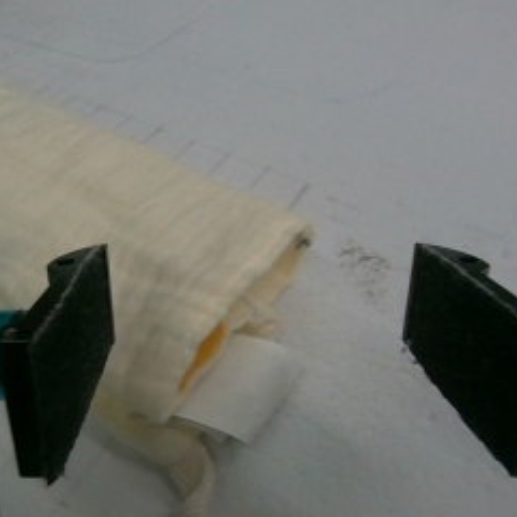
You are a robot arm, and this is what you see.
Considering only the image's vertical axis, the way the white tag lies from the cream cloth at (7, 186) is down.
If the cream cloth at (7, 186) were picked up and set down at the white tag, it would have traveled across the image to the right.
